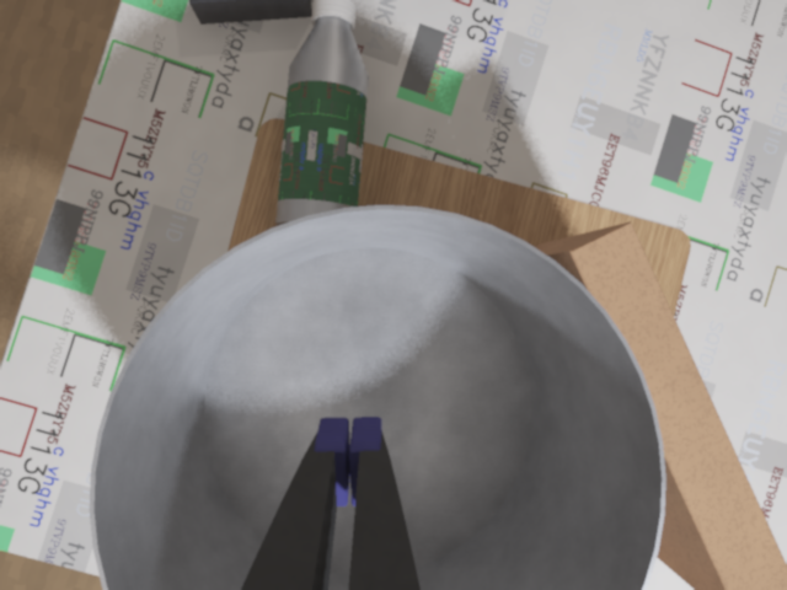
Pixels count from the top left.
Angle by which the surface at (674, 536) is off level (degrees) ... 90
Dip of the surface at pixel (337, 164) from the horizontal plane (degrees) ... 26
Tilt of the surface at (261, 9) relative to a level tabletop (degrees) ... 90
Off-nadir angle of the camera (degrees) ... 5
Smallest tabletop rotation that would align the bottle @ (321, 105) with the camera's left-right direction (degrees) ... 85
